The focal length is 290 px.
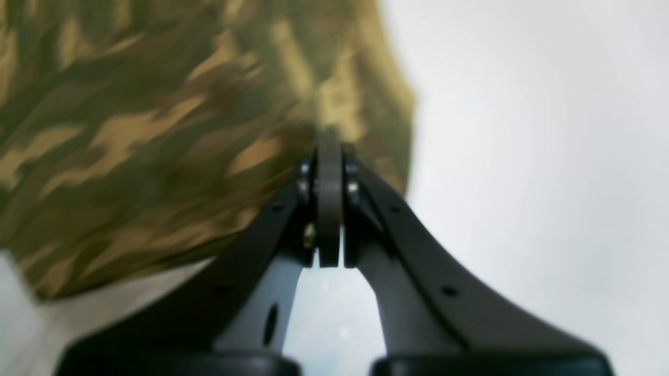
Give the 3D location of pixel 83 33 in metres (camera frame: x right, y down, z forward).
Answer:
(-0.150, -0.092, 0.168)

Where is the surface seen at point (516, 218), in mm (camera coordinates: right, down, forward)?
(116, 19, 183)

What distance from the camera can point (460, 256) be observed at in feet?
0.589

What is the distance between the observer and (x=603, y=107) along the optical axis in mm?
192

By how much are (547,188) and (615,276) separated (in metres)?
0.072

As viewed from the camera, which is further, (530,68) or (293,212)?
(530,68)

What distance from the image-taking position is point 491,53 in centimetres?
19.2

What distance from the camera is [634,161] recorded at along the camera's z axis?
18.9cm

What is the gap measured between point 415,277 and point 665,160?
24.8 cm

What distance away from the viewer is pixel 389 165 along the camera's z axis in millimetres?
182

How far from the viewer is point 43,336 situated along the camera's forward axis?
16.5 centimetres

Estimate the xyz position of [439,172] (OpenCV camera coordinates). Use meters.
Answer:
(0.067, -0.010, 0.183)

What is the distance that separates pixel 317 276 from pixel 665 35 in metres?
0.297

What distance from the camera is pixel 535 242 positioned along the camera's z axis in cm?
18.2

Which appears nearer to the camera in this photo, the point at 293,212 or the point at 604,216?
the point at 293,212

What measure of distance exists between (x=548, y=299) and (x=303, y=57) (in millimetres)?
218

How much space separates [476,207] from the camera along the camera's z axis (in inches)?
7.18

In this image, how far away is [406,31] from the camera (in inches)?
7.49

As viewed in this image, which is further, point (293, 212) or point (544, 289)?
point (544, 289)

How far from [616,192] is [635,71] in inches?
3.43

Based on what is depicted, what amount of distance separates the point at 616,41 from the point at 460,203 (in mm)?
163
